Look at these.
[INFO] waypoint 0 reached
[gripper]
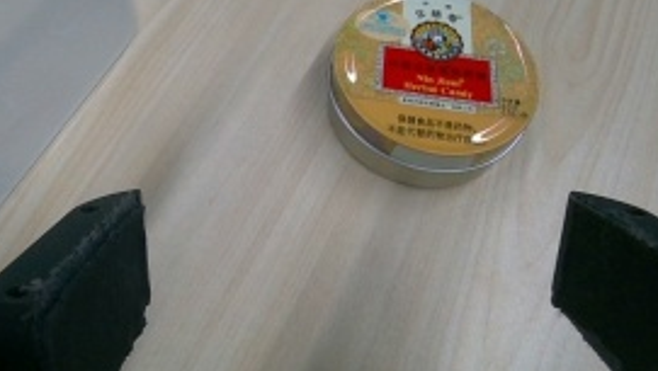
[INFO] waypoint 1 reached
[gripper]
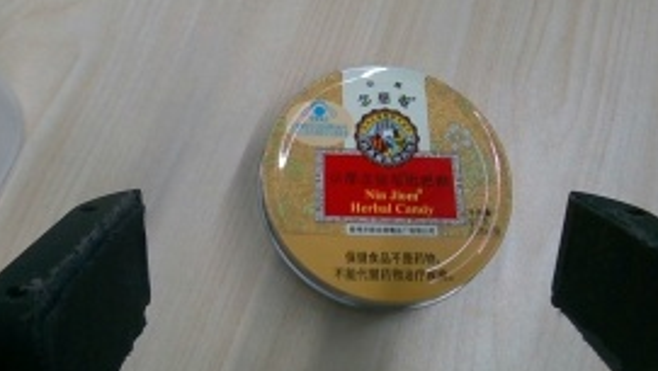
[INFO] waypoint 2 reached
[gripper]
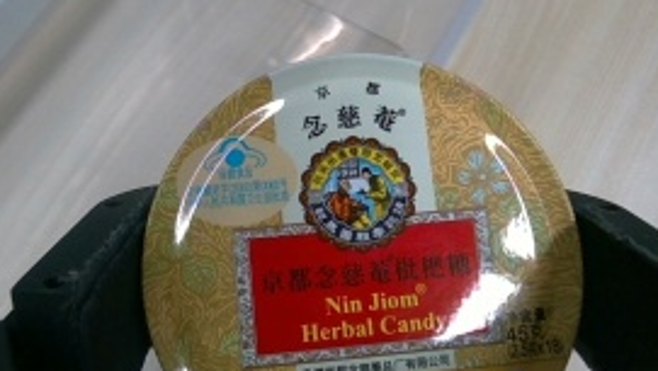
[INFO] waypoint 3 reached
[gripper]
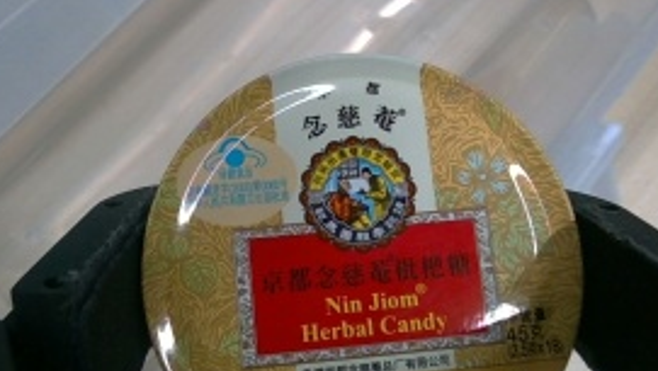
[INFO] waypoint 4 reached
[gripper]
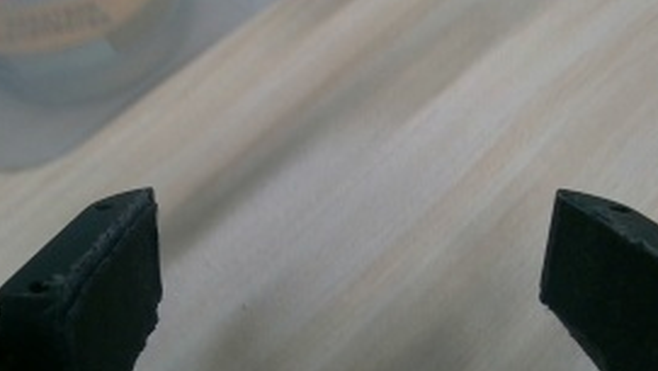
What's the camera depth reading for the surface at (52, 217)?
141 mm
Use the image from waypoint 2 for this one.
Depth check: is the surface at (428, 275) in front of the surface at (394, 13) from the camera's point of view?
Yes
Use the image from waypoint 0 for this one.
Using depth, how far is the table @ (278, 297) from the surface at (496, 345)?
68 mm
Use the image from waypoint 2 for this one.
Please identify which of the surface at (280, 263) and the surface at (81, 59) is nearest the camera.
The surface at (280, 263)
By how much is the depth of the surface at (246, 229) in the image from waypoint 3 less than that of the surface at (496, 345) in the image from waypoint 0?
83 mm
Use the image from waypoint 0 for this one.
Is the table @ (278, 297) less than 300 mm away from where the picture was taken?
Yes
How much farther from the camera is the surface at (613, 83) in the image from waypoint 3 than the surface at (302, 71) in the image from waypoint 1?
91 mm
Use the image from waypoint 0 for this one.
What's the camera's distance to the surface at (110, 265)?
79 mm
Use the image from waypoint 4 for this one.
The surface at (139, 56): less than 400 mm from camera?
Yes
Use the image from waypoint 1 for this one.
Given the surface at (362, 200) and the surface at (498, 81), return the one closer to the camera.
The surface at (362, 200)
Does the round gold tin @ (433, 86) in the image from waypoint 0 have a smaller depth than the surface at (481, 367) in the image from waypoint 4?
No
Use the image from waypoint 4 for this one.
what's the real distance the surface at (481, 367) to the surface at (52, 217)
118 mm
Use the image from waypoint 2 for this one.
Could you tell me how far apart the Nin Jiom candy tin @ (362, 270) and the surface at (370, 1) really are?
235 mm
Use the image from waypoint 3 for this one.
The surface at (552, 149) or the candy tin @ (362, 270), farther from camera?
The surface at (552, 149)
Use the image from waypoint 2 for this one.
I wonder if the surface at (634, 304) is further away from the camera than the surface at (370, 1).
No
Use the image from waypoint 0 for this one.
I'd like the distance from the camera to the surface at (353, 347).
157 mm
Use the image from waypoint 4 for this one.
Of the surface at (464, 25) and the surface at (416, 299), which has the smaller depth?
The surface at (416, 299)
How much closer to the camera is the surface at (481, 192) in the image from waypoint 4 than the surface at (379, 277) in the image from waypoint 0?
24 mm
